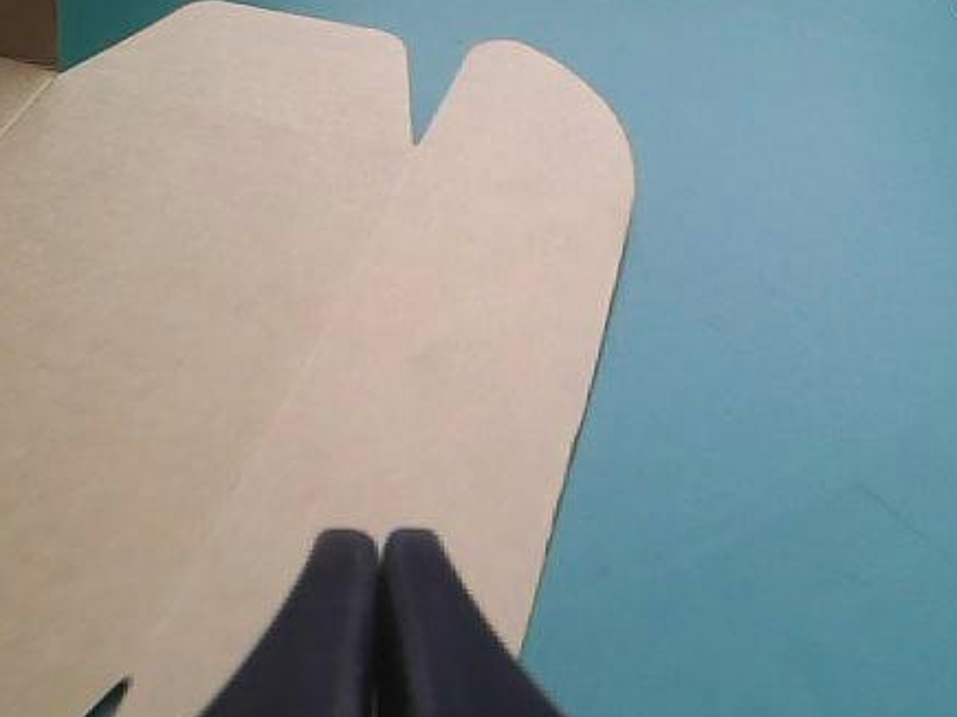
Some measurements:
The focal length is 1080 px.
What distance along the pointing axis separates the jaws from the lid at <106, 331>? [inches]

11 in more.

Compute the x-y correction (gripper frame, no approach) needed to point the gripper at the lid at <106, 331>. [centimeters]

You'd move 10 cm to the left and 7 cm down.

